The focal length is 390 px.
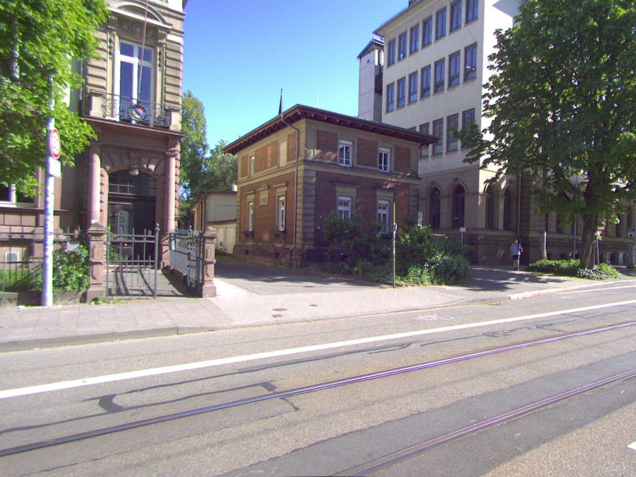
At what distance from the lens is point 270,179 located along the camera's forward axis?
72.6ft

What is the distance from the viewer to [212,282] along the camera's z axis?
38.2 ft

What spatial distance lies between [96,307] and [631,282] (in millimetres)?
20342

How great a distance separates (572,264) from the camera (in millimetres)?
20489

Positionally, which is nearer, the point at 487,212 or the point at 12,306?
the point at 12,306

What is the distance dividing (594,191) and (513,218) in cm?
865

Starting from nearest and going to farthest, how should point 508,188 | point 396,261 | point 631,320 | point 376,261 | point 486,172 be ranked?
point 631,320 → point 396,261 → point 376,261 → point 486,172 → point 508,188

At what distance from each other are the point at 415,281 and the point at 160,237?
9.43 m

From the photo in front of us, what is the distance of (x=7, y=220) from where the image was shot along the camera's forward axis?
41.9 feet

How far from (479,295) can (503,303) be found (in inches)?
47.9

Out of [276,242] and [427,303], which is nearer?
[427,303]

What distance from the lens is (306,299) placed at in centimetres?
1018

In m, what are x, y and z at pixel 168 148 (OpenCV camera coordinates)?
(-5.53, -3.21, 14.73)

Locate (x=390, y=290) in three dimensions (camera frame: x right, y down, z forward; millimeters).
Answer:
(2231, 1545, 12023)

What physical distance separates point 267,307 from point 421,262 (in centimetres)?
751

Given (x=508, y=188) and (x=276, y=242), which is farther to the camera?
(x=508, y=188)

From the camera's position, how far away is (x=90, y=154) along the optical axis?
44.5 ft

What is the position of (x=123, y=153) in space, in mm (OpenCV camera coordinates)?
(-6947, -2930, 14229)

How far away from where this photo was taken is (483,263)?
81.0 feet

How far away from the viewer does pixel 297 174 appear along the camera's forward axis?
19.2 meters

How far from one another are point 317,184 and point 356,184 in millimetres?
2311

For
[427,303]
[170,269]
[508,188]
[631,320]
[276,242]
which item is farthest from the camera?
[508,188]

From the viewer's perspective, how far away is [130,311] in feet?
25.7
